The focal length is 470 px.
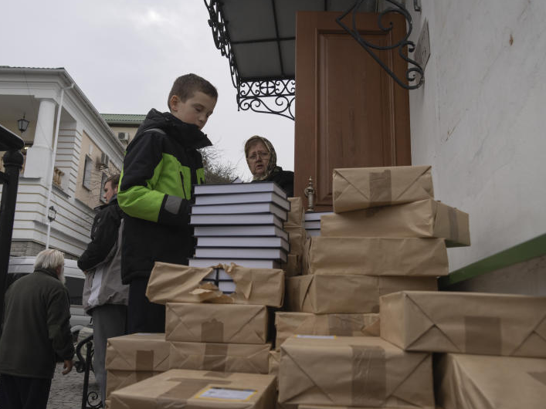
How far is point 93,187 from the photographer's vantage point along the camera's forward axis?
20.4 meters

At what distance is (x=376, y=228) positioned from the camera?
177 cm

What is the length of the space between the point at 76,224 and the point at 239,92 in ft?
45.6

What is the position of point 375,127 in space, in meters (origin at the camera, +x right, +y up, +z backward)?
(0.79, 0.59, -3.69)

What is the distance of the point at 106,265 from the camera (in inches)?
127

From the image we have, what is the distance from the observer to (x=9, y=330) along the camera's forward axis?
10.7ft

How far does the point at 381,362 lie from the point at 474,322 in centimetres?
26

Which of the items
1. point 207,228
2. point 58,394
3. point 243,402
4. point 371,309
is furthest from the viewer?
point 58,394

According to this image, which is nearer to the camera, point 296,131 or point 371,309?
point 371,309

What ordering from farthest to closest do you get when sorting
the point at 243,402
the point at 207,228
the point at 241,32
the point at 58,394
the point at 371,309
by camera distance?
the point at 58,394 → the point at 241,32 → the point at 207,228 → the point at 371,309 → the point at 243,402

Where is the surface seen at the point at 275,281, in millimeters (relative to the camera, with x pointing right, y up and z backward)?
(8, -306, -1849)

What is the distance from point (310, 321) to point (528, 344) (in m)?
0.71

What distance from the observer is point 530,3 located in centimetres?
161

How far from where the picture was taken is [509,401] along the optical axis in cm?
90

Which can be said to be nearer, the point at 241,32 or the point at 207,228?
the point at 207,228

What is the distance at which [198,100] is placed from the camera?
2.47 m

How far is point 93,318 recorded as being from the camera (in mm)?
3255

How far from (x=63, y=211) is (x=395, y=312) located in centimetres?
1721

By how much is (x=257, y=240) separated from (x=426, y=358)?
36.0 inches

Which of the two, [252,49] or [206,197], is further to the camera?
[252,49]

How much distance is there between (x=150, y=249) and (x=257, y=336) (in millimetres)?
759

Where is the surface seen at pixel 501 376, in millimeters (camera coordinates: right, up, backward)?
(485, -367, -1007)

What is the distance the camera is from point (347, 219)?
1804 millimetres
